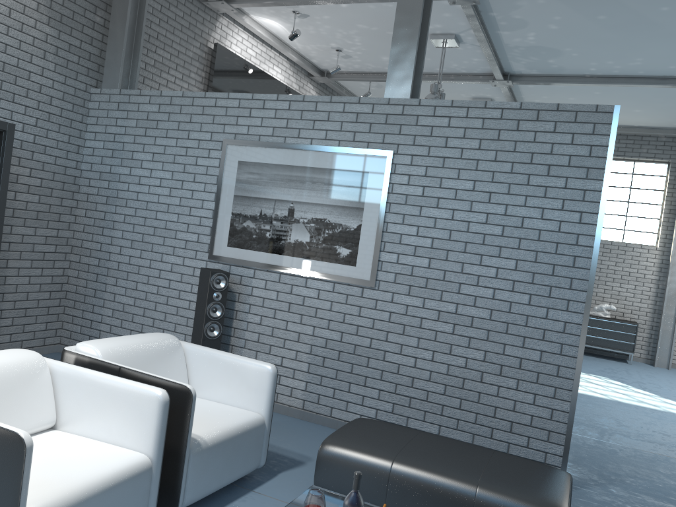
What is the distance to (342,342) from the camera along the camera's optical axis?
4406mm

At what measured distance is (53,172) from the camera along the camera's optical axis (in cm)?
522

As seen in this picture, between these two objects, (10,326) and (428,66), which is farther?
(428,66)

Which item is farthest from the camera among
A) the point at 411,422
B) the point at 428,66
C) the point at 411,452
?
the point at 428,66

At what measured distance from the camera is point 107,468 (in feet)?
7.74

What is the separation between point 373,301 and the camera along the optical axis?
170 inches

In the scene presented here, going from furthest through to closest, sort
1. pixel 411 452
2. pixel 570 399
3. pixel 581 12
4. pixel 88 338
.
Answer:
1. pixel 581 12
2. pixel 88 338
3. pixel 570 399
4. pixel 411 452

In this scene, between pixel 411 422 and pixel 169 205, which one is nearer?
pixel 411 422

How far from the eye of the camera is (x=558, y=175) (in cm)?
384

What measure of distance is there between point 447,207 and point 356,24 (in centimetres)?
385

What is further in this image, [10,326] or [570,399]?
[10,326]

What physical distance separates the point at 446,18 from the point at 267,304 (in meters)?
3.94

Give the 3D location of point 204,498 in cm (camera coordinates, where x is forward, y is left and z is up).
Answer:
(303, 69, -127)

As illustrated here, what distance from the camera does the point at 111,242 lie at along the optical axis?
210 inches

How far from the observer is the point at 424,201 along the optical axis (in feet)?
13.7

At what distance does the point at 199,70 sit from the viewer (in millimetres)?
6850

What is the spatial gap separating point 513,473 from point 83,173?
452 centimetres

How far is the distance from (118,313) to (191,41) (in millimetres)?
3275

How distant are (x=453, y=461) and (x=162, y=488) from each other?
1.46m

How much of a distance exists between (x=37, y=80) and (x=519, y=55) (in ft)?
18.0

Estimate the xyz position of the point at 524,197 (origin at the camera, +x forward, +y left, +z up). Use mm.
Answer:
(3922, -1249, 374)

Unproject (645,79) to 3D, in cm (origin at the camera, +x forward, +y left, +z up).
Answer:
(750, -394, 223)

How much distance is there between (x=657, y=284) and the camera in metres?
10.0
